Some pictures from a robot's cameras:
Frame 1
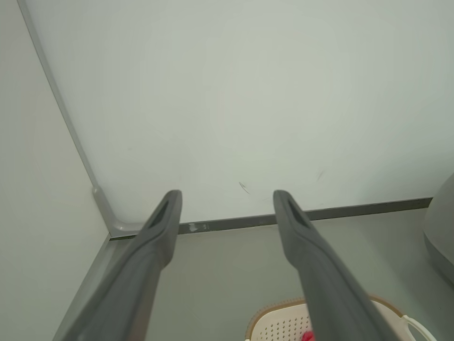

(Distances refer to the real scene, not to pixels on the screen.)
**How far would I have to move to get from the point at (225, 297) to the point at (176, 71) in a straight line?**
25.6 inches

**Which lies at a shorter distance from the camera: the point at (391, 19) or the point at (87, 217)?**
the point at (391, 19)

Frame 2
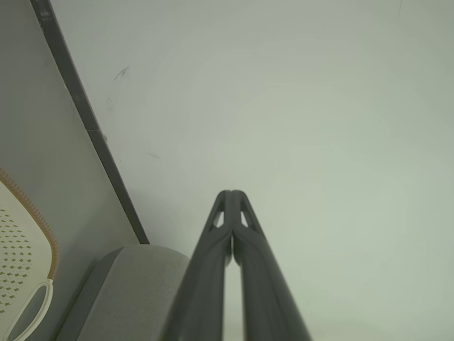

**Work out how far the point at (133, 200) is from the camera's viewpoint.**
37.0 inches

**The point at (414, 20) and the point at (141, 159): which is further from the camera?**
the point at (141, 159)

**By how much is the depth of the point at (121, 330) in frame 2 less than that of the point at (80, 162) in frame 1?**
6.9 inches

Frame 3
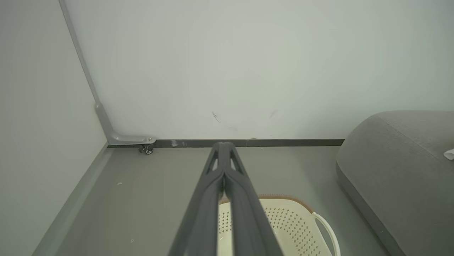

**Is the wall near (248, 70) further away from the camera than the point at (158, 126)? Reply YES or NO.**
NO

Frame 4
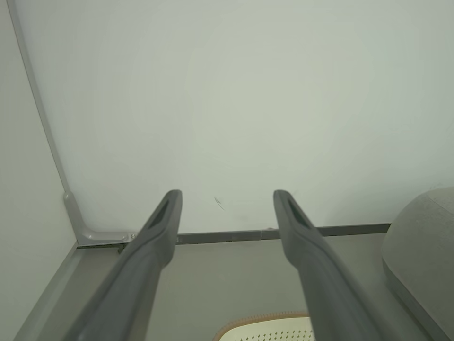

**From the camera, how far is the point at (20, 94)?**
23.0 inches

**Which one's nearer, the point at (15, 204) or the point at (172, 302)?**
the point at (15, 204)

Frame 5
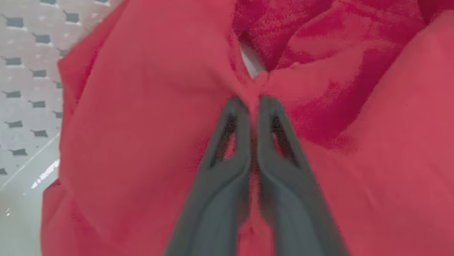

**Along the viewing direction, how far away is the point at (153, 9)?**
5.0 inches

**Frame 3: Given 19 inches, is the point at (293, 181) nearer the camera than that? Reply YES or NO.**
NO

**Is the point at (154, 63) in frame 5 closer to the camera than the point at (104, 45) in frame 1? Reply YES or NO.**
YES

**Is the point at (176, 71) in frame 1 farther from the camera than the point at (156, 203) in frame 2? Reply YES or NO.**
NO

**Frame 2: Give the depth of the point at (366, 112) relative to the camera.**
25.6 inches

